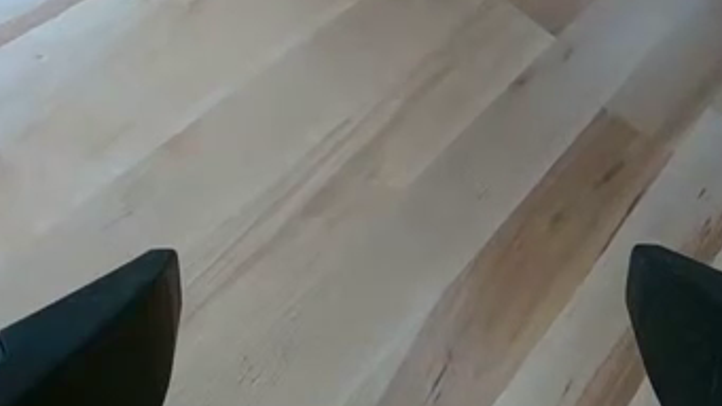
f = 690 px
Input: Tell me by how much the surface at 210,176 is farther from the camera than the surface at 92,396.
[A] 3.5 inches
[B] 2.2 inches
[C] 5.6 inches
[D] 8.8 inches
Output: D
